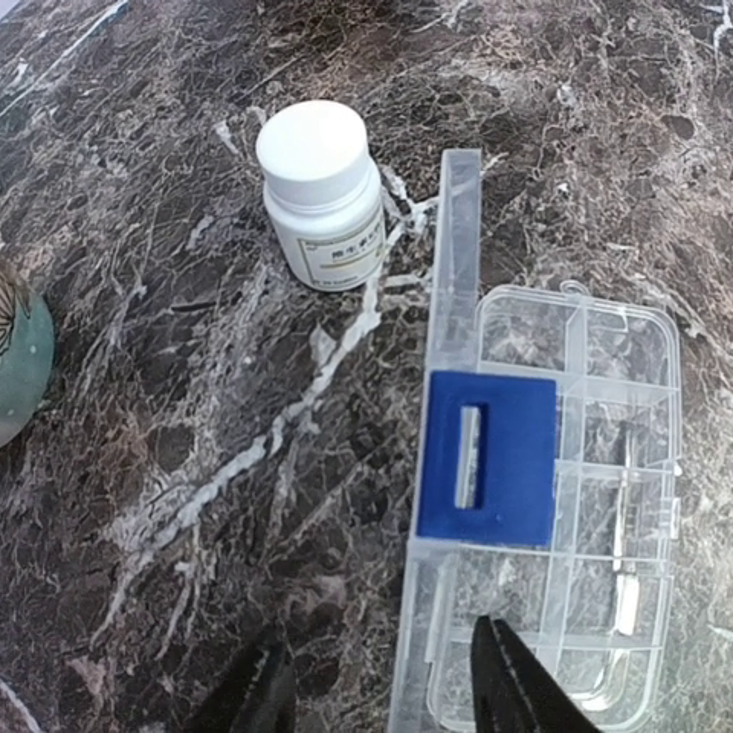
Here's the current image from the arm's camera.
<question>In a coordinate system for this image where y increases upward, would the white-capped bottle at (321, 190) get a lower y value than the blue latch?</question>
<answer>no</answer>
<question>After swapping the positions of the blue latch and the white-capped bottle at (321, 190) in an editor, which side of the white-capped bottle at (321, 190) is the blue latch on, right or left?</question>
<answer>left</answer>
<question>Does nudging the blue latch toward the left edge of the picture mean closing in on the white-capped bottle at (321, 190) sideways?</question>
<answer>yes</answer>
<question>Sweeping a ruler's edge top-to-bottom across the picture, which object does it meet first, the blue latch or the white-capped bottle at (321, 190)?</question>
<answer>the white-capped bottle</answer>
